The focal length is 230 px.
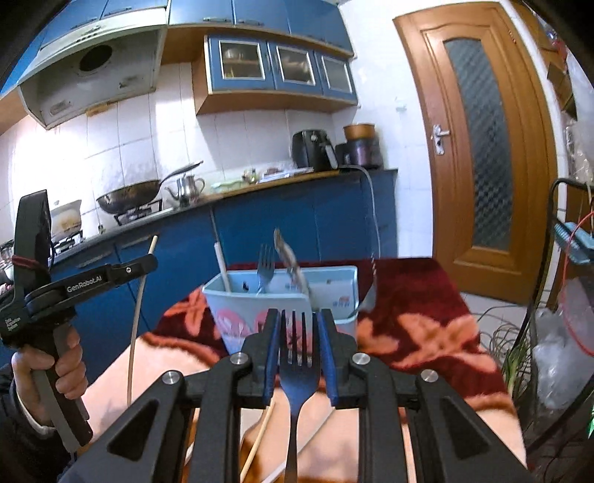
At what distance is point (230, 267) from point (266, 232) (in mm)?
339

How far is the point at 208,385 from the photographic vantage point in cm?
6.3

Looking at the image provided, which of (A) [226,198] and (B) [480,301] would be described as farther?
(B) [480,301]

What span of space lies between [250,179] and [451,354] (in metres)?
1.152

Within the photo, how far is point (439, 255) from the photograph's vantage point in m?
1.265

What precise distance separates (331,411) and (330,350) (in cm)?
16.3

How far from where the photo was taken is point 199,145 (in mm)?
1117

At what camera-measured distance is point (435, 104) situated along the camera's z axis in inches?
35.45

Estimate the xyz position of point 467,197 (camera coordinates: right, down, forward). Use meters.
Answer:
(0.971, -0.343, 1.000)

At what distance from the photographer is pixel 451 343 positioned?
24.6cm

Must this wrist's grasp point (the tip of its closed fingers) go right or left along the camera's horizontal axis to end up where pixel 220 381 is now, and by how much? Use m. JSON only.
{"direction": "left", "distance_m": 0.027}

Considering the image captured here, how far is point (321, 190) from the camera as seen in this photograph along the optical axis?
1.061 metres

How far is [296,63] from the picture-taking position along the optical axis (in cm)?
101.9

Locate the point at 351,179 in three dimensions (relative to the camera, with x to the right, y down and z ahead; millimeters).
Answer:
(290, -427, 1168)

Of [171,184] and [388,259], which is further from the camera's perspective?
[171,184]

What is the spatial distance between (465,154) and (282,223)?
1.086 metres

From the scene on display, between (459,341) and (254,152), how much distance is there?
1429 mm

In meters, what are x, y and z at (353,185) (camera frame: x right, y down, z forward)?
(0.308, -0.397, 1.186)

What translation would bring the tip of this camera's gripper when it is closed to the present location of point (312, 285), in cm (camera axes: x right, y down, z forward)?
(1.8, -0.1, 15.9)

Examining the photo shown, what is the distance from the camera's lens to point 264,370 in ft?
0.247

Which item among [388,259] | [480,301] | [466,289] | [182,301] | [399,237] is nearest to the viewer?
[182,301]

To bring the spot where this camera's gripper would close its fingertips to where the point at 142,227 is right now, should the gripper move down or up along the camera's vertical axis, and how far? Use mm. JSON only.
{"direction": "up", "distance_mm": 138}

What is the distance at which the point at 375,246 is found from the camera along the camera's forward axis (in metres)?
1.416

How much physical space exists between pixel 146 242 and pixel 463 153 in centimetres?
155.3

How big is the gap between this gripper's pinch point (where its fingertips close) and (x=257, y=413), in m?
0.157

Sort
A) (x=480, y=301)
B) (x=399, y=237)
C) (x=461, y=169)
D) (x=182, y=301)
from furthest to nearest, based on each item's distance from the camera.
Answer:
(x=399, y=237)
(x=480, y=301)
(x=461, y=169)
(x=182, y=301)

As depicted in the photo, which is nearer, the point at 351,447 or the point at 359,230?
the point at 351,447
